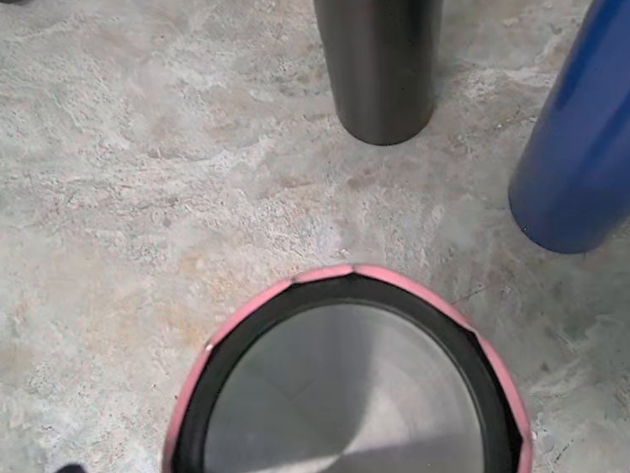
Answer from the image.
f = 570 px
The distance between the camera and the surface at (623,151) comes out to 206mm.
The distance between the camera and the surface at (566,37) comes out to 361mm.
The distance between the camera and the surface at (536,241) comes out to 320mm.
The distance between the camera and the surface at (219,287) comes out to 346mm.
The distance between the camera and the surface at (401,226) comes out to 340mm.
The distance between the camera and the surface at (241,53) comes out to 390mm.
